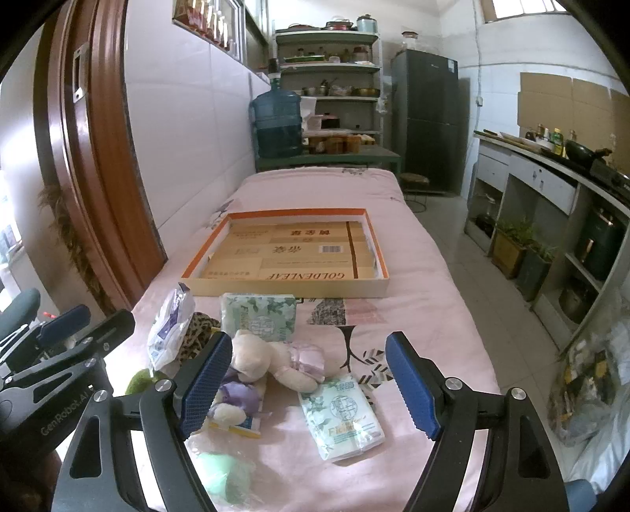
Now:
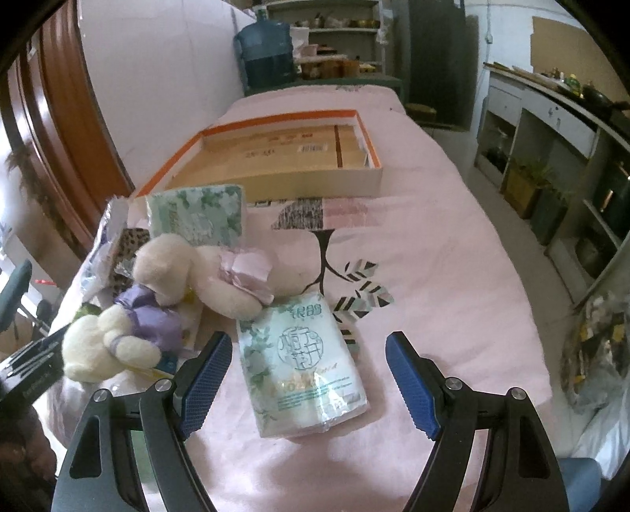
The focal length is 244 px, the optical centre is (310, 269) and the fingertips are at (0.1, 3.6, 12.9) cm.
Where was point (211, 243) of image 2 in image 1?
[275, 339]
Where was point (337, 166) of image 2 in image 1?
[353, 270]
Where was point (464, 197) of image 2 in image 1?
[449, 292]
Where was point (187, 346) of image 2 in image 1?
[259, 409]
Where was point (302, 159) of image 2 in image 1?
[324, 261]
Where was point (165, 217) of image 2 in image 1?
[238, 316]
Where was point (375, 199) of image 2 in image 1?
[382, 300]
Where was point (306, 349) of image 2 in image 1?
[347, 408]
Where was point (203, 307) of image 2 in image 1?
[270, 382]
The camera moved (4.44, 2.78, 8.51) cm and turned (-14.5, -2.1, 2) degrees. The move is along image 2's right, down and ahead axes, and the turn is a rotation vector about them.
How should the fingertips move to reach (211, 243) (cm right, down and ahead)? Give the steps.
Match in image 1: (275, 339)
Lens distortion: small
Without the rotation = (275, 339) rotated by (14.5, 2.1, -2) degrees = (287, 276)
Disparity in x = 287 - 211 = 76 px
Pixels from centre = 287 - 310 = -23 px
Depth = (focal length * move right - pixels from centre * move ahead) / disparity = (244 * 4.44 - (-23) * 8.51) / 76 = (1083.36 - (-195.73)) / 76 = 1279.09 / 76 = 16.8 cm
Right of the camera: about -7.3 cm
Down from the camera: about -1.9 cm
From the fingertips = (right, down, depth) - fingertips = (-7.3, -1.9, 16.8) - (0.1, 3.6, 12.9) = (-7.4, -5.5, 3.9) cm
Would the fingertips close on that exact spot? no
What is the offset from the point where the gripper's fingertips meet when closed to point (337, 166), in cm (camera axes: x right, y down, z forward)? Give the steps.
Match in image 1: (353, 270)
Lens distortion: too large to triangulate
Estimated depth: about 27.4 cm
Right of the camera: about 3.2 cm
Down from the camera: about -12.4 cm
From the fingertips = (right, down, depth) - fingertips = (3.2, -12.4, 27.4) - (0.1, 3.6, 12.9) = (3.1, -16.0, 14.5) cm
Would the fingertips close on that exact spot? no
